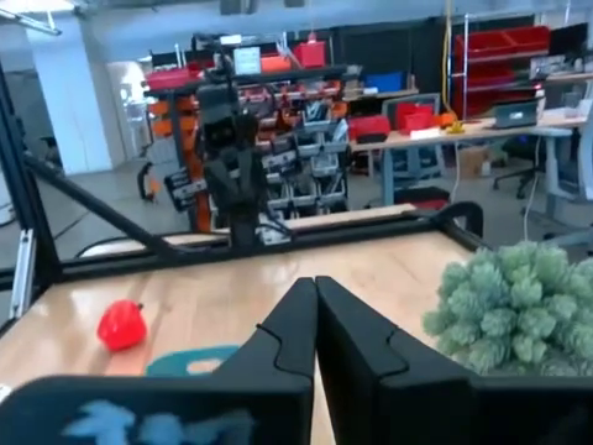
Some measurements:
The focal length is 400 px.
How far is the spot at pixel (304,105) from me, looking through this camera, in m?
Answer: The camera is 2.390 m from the spot at pixel (304,105).
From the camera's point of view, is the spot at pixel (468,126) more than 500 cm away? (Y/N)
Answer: N
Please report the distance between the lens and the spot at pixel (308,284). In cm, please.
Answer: 9.7 cm from the camera.
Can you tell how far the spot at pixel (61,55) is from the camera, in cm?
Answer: The spot at pixel (61,55) sits about 435.4 cm away.
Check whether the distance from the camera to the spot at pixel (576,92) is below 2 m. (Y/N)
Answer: N
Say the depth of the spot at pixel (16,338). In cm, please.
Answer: Its depth is about 54.9 cm.
